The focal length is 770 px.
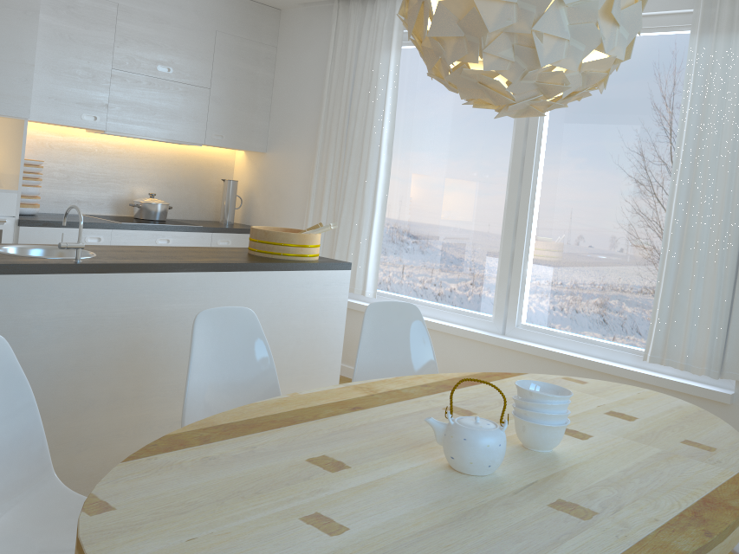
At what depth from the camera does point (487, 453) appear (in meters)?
1.77

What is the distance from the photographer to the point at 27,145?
5085mm

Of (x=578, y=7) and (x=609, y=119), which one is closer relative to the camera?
(x=578, y=7)

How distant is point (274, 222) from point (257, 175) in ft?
1.44

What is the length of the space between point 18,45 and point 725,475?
4.20 metres

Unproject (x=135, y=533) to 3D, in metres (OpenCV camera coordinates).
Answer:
(-0.40, 0.44, 1.36)

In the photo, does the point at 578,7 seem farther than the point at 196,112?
No

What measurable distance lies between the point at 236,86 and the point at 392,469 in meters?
4.56

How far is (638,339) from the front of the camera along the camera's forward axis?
166 inches

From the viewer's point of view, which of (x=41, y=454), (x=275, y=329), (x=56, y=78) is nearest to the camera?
(x=41, y=454)

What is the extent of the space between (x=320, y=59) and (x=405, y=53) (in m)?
0.75

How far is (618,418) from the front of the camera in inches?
95.5

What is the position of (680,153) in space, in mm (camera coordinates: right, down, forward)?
(1610, -638, 3915)

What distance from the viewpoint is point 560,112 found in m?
4.49

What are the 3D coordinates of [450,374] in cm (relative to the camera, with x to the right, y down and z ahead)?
(29, 35, 277)

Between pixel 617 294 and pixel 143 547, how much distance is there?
3480 mm

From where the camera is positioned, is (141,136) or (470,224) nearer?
(470,224)

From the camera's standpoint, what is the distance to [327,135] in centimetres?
557

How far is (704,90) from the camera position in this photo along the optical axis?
151 inches

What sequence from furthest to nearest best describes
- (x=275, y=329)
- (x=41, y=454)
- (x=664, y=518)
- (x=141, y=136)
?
(x=141, y=136), (x=275, y=329), (x=41, y=454), (x=664, y=518)

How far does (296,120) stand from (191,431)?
4284 mm

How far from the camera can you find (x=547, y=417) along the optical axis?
6.50 ft

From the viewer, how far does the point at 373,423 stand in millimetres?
2109
